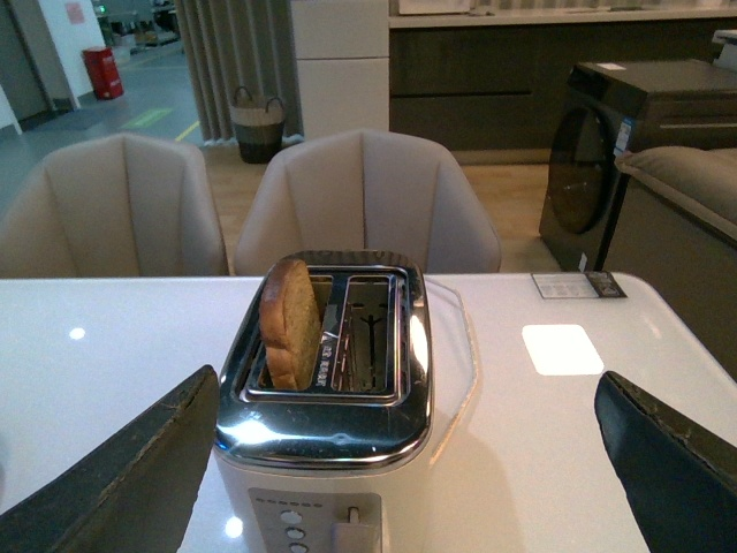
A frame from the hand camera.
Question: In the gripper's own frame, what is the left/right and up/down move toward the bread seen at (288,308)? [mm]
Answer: Go 69 millimeters left and 119 millimeters down.

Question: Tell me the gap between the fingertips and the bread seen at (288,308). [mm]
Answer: Estimated at 252 millimeters.

